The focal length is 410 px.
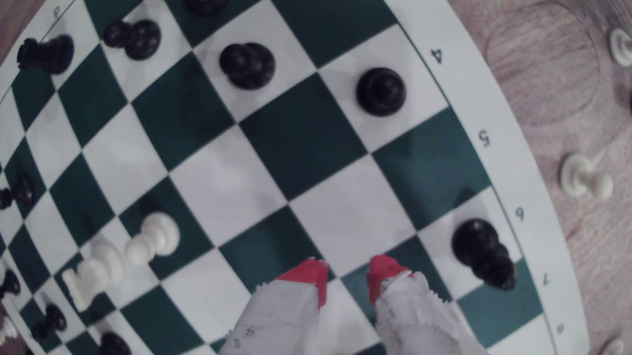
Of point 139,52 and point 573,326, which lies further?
point 573,326

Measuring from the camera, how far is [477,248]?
0.138 meters

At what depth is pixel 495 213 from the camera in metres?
0.152

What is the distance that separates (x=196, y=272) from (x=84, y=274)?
54 millimetres

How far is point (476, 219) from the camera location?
15.2 centimetres

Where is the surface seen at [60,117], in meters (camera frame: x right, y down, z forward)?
(-0.132, -0.033, 0.151)

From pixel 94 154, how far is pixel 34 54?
6.1 cm

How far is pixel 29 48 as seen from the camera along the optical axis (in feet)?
0.371

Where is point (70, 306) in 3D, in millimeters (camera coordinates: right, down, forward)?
(-147, 68, 172)

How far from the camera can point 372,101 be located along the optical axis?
14.0 centimetres

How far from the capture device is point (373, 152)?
150mm

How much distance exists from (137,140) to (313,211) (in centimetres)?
8.0

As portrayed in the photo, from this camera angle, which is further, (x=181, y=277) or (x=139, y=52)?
(x=181, y=277)

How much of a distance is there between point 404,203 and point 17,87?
21.2cm

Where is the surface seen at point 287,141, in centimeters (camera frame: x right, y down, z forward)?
(-1.6, -1.7, 15.0)

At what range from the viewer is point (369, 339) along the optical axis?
165mm

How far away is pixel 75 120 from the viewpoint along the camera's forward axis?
5.96 inches

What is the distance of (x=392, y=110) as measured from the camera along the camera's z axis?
141 millimetres

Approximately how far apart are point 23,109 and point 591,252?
0.988ft

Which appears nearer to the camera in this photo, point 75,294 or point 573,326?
point 75,294

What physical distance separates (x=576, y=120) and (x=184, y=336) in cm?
20.4
